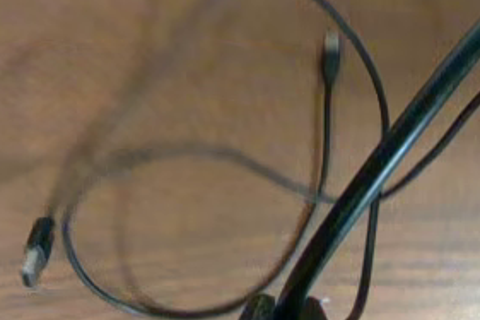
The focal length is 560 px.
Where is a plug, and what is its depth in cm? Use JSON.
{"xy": [40, 242], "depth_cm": 27.7}
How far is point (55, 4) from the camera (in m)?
0.28
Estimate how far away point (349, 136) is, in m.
0.32
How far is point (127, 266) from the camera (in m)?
0.29
